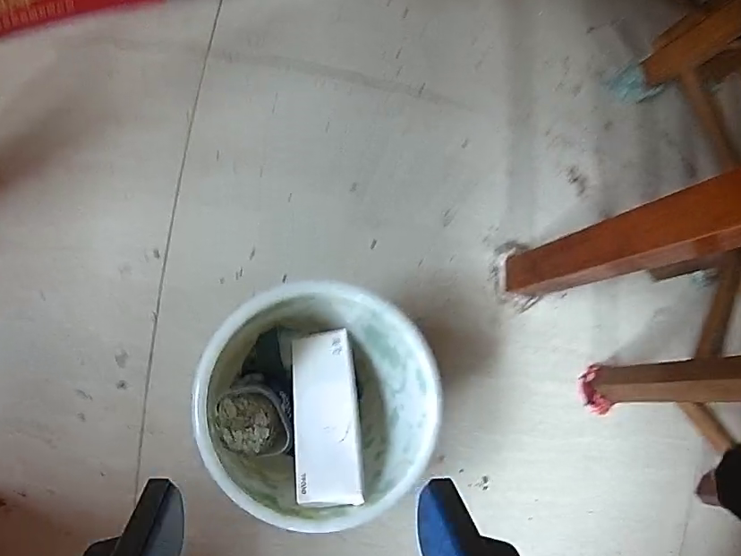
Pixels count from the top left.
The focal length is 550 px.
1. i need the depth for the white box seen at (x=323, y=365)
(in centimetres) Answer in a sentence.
Measured from the camera, the white box seen at (x=323, y=365) is 45.4 centimetres away.
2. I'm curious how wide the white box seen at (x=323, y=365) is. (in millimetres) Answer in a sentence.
From the image, the width of the white box seen at (x=323, y=365) is estimated at 51 millimetres.
